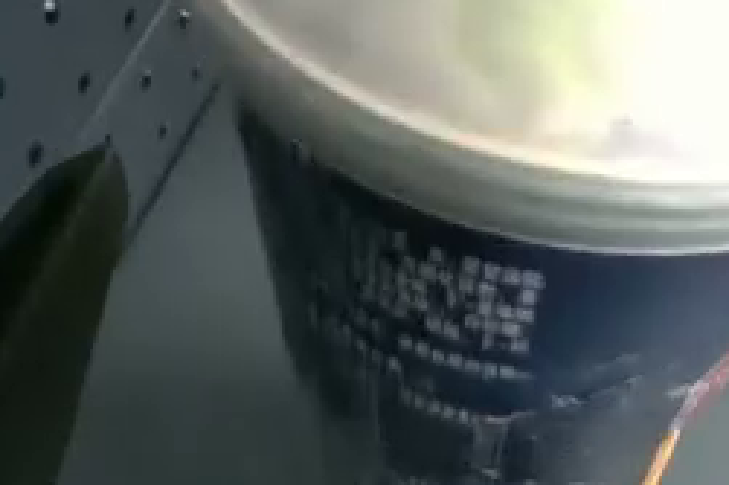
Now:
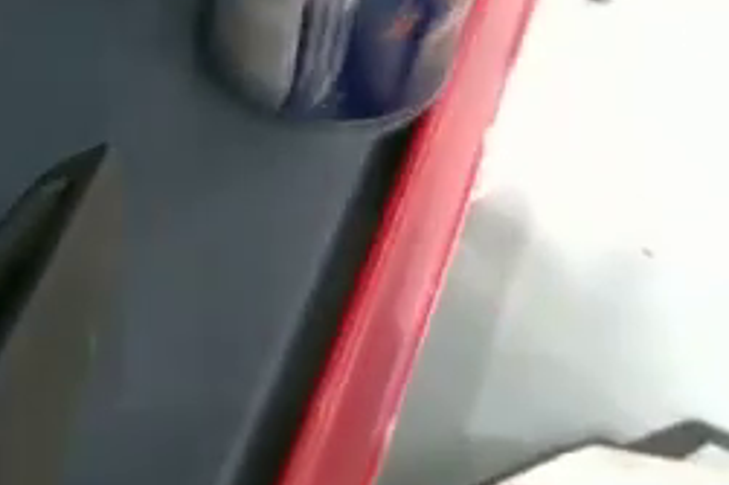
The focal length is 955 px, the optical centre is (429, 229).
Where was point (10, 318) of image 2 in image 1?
on the gripper
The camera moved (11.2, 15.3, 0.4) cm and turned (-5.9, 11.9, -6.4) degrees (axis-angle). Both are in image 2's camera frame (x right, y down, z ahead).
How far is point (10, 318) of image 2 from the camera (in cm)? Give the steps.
In image 1: it moves with the camera, so can't triangulate
Estimated depth ≈ 9.1 cm
